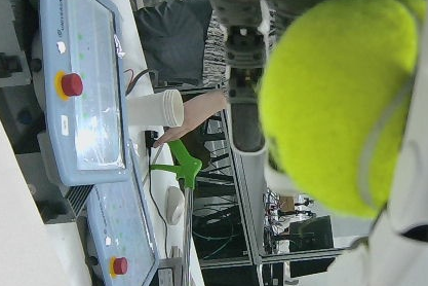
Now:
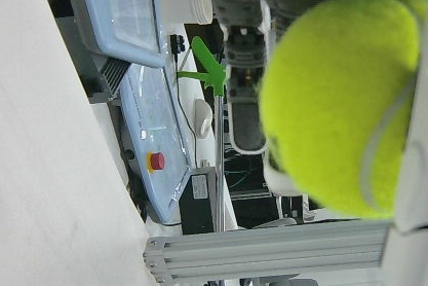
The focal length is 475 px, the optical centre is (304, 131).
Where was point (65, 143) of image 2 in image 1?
[21, 282]
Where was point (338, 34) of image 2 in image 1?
moved
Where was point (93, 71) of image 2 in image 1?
[58, 197]
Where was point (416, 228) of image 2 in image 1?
moved
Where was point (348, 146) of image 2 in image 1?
moved
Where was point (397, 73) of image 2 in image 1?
moved
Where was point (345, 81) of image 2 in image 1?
moved
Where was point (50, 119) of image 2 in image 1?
[8, 263]
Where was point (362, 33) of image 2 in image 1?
moved
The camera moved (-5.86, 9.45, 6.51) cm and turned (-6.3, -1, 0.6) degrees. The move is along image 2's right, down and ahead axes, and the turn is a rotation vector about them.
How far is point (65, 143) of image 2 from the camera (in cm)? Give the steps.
Same point in image 1: (21, 282)
Lens distortion: small
Without the rotation = (21, 282) rotated by (6.3, 1, -0.6) degrees = (41, 228)
Parallax in y = 228 - 143 = 85 px
Pixels from centre = 228 - 131 = 97 px
Depth = (focal length × move down - pixels from centre × move ahead) / parallax = (475 × 9.45 - 97 × 6.51) / 85 = (4488.75 - 631.47) / 85 = 3857.28 / 85 = 45.4 cm
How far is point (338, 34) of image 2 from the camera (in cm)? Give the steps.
Same point in image 1: it moved, so can't triangulate
Depth by eye ≈ 9.7 cm
